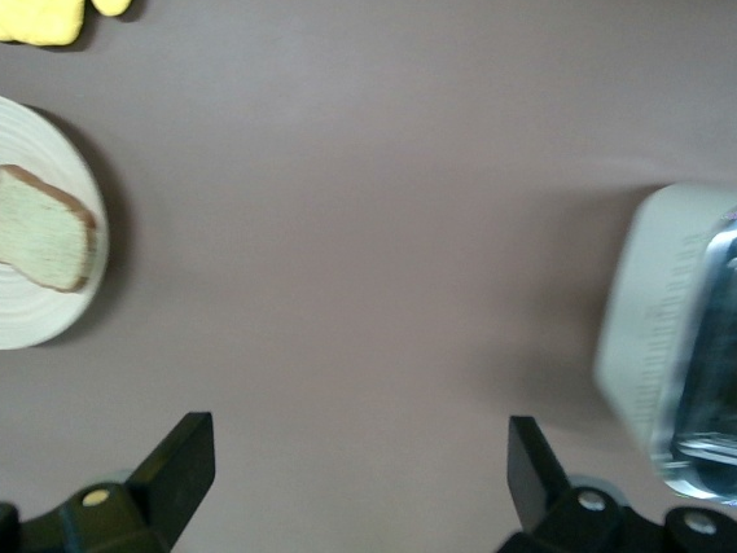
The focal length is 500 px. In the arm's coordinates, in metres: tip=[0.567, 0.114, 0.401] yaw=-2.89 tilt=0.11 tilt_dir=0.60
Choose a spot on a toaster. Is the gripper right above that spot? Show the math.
Toaster: pixel (705, 346)
Going straight down, the gripper lands at: (423, 242)
Error right in the image ≈ 0.222 m
Error up in the image ≈ -0.054 m
Image right, in the arm's axes = (cos(yaw), sin(yaw)) = (cos(-2.89), sin(-2.89)) = (-0.969, -0.249)
Image up, in the arm's axes = (-sin(yaw), cos(yaw)) = (0.249, -0.969)
Move = error right · image right + error up · image up = 0.222 · (-0.969, -0.249) + (-0.054) · (0.249, -0.969) = (-0.229, -0.003) m
Target = tip + move = (0.567, 0.114) + (-0.229, -0.003) = (0.338, 0.111) m
Length of the move = √((-0.229)² + (-0.003)²) = 0.229 m
Lined up (within 0.02 m)? 0.229 ≥ 0.02, so no
